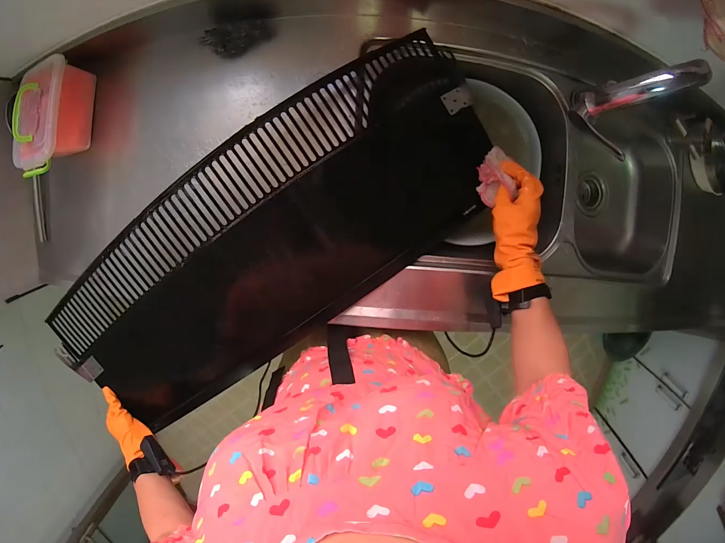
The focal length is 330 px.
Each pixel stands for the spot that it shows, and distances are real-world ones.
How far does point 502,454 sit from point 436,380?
11.9 centimetres

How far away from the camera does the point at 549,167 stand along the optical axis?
1.739 ft

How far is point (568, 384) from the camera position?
0.936ft

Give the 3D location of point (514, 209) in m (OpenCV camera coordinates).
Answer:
(0.217, -0.088, 0.435)

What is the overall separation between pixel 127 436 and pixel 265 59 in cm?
68.4

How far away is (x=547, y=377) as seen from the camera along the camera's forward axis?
1.045 ft

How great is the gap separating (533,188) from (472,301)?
9.88 inches

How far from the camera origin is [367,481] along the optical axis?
0.660 feet

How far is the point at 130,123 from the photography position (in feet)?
1.562

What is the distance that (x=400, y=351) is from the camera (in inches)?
20.73

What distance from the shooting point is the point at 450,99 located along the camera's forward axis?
1.515 feet

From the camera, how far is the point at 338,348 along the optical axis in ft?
1.668

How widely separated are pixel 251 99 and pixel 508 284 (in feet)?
1.567

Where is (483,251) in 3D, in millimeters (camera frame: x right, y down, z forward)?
(206, -33, 541)

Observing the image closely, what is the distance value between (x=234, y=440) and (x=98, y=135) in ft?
2.106

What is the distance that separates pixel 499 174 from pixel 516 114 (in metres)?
0.184

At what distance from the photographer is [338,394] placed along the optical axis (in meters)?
0.334

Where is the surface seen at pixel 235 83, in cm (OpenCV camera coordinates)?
(-20.5, -31.0, 45.3)
